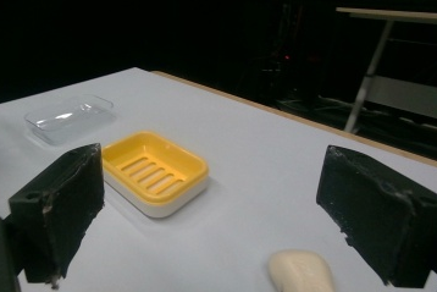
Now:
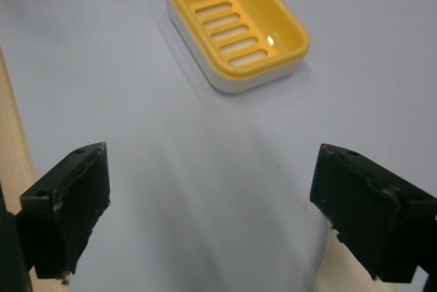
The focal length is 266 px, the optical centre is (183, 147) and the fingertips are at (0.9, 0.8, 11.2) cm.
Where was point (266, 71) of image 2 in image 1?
[185, 190]
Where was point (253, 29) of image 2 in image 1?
[168, 169]
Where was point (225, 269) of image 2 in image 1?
out of view
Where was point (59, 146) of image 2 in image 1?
out of view
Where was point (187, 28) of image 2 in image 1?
[117, 181]
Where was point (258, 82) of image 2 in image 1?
[182, 201]
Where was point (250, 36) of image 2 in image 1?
[167, 173]
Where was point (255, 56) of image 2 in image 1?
[175, 185]
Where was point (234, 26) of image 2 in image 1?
[154, 170]
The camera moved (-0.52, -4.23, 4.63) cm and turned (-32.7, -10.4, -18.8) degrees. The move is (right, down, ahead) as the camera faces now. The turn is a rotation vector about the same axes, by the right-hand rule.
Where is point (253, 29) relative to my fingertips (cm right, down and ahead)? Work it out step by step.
Match in image 1: (168, 169)
Lens distortion: small
Corrected for the turn = (168, 169) rotated by (32.7, 10.4, 18.8) degrees = (239, 10)
Parallax in y = 10 - 29 = -19 px
Pixels from centre = 10 - 147 = -137 px
Depth = (focal length × move down - pixels from centre × move ahead) / parallax = (266 × (-4.23) - (-137) × 4.63) / (-19) = (-1125.18 - (-634.31)) / (-19) = -490.87 / (-19) = 25.8 cm
Right of the camera = (x - centre x) × depth / focal length = (253 - 183) × 25.8 / 266 = 6.8 cm
Down from the camera = (y - centre y) × depth / focal length = (29 - 147) × 25.8 / 266 = -11.4 cm
Offset = (right, down, depth) - fingertips = (6.8, -11.4, 25.8) - (0.9, 0.8, 11.2) = (5.9, -12.2, 14.6) cm
Would the fingertips close on that exact spot? no
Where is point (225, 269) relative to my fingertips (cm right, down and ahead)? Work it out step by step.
Match in image 1: out of view, so can't triangulate
Depth by eye ≈ 18.6 cm
Right of the camera = (x - centre x) × depth / focal length = (225 - 183) × 18.6 / 266 = 2.9 cm
Down from the camera = (y - centre y) × depth / focal length = (269 - 147) × 18.6 / 266 = 8.5 cm
Offset = (right, down, depth) - fingertips = (2.9, 8.5, 18.6) - (0.9, 0.8, 11.2) = (2.0, 7.7, 7.4) cm
Would the fingertips close on that exact spot? no
